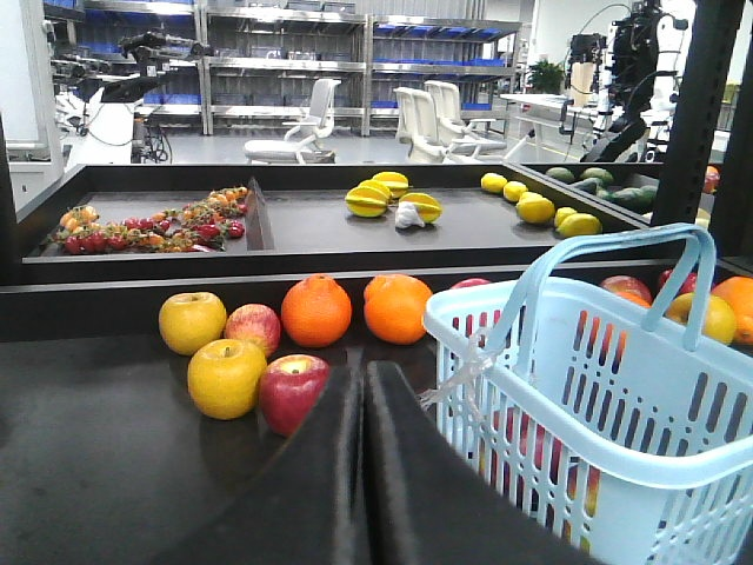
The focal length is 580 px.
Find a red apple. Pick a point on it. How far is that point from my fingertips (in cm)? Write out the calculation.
Where the fingertips would meet: at (366, 403), depth: about 12.0 cm
Red apple: at (294, 379), depth: about 56.7 cm
Forward = object depth - fingertip depth = 56.7 - 12.0 = 44.7 cm
Right of the fingertips: about -6.9 cm
Down from the fingertips: about 8.9 cm
Distance = sqrt(forward^2 + right^2 + down^2) = sqrt(44.7^2 + (-6.9)^2 + 8.9^2) = 46.1 cm
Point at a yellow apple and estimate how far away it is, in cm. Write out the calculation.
Location: (192, 317)
Edges: (159, 323), (225, 323)
Size in the image = 225 - 159 = 66 px
Real size: about 7.8 cm
Distance from the camera = focal length * real size / size in the image = 580 * 7.8 / 66 = 68.5 cm
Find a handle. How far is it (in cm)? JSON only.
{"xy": [699, 252], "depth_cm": 47.1}
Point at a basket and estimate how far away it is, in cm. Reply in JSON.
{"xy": [600, 412], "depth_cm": 57.9}
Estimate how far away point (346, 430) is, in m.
0.088
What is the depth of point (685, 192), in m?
0.945
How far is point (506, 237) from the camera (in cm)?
125.2
